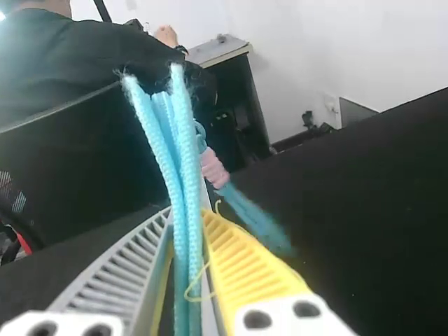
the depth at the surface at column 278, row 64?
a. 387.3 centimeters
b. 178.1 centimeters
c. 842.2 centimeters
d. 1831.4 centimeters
b.
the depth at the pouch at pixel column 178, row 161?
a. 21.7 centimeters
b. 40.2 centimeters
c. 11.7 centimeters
c.
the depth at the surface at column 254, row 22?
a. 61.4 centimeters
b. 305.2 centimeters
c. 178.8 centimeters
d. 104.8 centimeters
c.
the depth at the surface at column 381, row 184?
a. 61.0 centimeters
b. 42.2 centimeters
b.
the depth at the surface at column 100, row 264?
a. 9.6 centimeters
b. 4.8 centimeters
a.
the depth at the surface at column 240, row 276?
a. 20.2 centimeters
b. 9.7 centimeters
b.
